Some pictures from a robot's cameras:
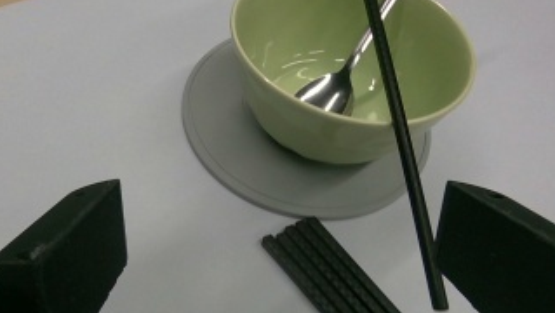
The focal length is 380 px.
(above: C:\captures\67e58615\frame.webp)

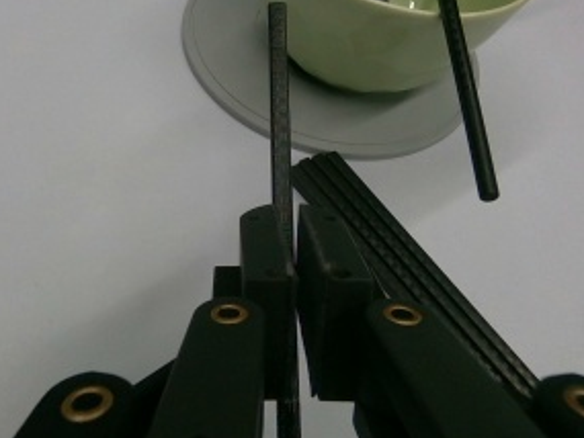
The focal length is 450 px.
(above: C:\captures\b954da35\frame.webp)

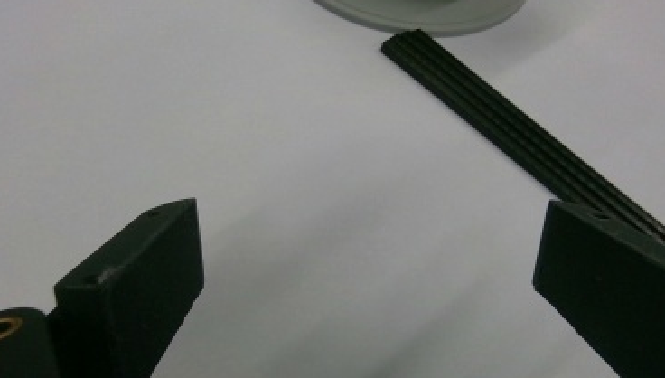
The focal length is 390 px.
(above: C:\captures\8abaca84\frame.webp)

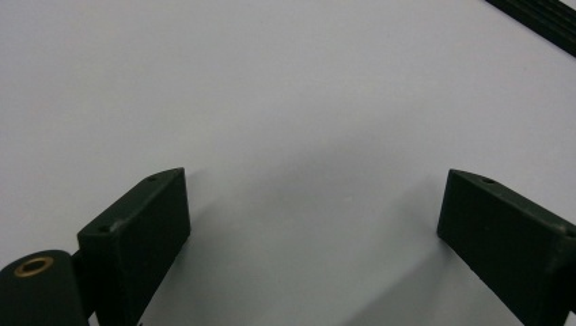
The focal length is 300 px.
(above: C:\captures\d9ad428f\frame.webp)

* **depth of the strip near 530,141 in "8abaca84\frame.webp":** 7 inches
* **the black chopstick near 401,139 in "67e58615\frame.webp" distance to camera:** 6 inches
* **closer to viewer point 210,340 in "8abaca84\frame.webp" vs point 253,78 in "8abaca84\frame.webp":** Point 210,340 in "8abaca84\frame.webp"
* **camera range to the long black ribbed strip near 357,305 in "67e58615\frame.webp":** 7 inches
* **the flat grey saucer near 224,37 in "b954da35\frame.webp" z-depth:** 9 inches
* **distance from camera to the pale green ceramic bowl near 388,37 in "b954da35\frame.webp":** 6 inches
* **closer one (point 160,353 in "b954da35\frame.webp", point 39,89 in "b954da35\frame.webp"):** Point 160,353 in "b954da35\frame.webp"
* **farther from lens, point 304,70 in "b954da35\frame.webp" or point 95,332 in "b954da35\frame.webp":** Point 304,70 in "b954da35\frame.webp"
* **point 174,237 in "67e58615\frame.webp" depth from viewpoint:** 7 inches
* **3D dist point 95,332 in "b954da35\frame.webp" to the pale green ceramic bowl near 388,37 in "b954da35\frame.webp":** 6 inches
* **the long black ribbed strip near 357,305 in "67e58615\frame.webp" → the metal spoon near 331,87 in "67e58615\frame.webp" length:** 5 inches
